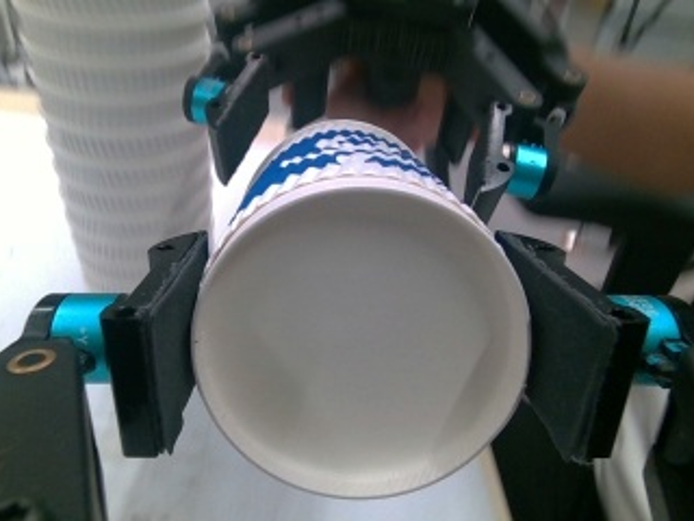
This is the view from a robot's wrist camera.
Input: Which is farther out, the cup near (x=358, y=359) or pixel (x=76, y=237)?
Output: pixel (x=76, y=237)
Input: Quick one: depth of pixel (x=335, y=302), in inches?
Output: 3.1
Input: Say whether pixel (x=506, y=383) is located less than 8 inches from the camera that shot this. Write 1 for yes and 0 for no.
Output: 1
